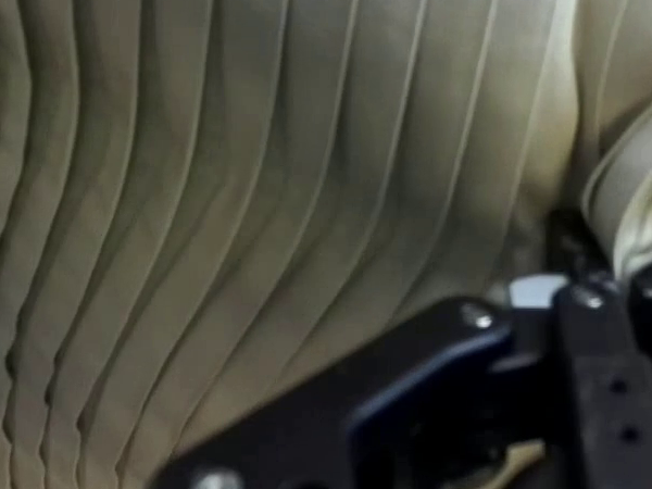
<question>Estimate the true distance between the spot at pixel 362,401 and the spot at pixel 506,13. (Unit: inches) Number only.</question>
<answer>3.3</answer>
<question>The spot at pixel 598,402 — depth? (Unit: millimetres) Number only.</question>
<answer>92</answer>
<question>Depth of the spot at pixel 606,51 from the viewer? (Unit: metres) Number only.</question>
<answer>0.145</answer>
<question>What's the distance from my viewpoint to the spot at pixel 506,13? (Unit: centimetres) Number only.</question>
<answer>14.7</answer>
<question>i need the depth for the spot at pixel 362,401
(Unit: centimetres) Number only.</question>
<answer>10.2</answer>
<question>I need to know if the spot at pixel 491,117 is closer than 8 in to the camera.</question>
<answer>Yes</answer>
